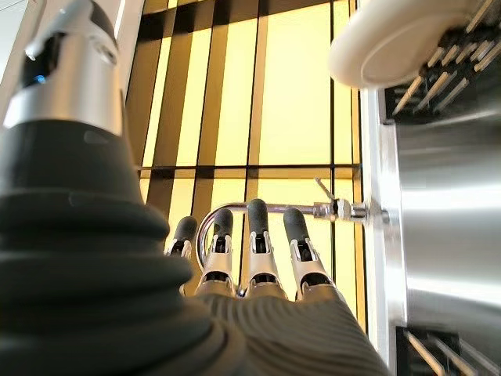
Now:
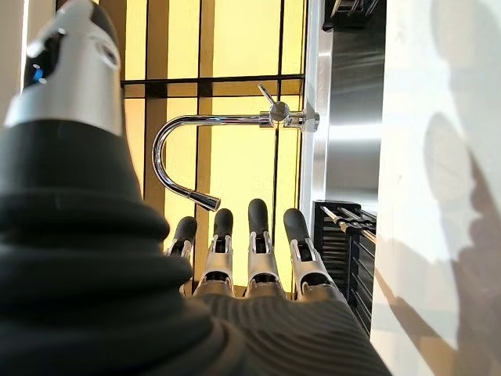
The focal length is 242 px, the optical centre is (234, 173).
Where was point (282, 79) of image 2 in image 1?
[336, 167]
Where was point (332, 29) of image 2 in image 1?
[394, 124]
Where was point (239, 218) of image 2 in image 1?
hidden
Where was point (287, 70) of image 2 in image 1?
[341, 160]
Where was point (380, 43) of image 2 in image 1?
[456, 140]
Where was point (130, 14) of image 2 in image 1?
[187, 112]
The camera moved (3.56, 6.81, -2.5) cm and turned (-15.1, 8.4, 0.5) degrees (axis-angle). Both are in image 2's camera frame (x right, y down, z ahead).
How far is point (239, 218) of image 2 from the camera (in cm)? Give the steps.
Same point in image 1: hidden, so can't triangulate
Depth by eye ≈ 69.0 cm
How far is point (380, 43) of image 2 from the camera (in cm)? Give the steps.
Same point in image 1: (456, 140)
Lens distortion: too large to triangulate
Depth by eye ≈ 45.4 cm
